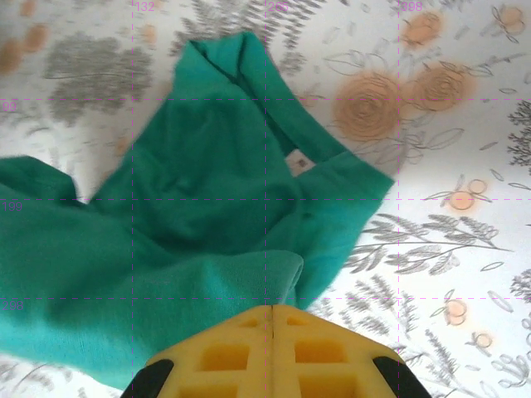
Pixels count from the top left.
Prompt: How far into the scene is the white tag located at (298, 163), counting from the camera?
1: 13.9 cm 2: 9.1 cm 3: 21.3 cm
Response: 3: 21.3 cm

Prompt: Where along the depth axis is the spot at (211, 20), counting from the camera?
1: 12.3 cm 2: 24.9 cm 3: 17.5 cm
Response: 2: 24.9 cm

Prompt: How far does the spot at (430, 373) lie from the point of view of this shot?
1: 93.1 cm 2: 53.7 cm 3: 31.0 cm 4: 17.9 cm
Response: 4: 17.9 cm

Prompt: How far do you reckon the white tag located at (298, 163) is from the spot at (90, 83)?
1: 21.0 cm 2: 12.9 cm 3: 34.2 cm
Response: 1: 21.0 cm

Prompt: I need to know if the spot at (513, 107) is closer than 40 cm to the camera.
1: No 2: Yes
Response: 2: Yes

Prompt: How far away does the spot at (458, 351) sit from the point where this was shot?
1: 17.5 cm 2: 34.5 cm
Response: 1: 17.5 cm

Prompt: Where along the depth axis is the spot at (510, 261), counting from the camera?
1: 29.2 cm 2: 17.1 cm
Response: 2: 17.1 cm

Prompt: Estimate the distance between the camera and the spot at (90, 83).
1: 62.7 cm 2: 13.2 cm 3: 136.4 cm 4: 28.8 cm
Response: 4: 28.8 cm

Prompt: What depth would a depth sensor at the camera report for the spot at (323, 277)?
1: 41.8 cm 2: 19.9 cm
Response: 2: 19.9 cm

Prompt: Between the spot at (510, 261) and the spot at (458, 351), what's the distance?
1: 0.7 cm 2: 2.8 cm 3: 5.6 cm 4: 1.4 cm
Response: 3: 5.6 cm

